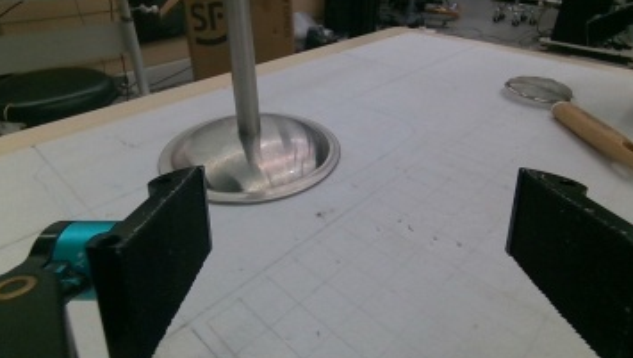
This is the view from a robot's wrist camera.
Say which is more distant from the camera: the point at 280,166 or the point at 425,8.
The point at 425,8.

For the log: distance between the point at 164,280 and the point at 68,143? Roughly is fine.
33 centimetres.

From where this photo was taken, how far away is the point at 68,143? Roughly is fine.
35 centimetres.

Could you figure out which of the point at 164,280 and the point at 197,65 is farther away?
The point at 197,65.

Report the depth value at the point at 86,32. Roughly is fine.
167 centimetres.

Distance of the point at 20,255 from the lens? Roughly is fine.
23 centimetres.

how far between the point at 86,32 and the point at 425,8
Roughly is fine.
293 centimetres.

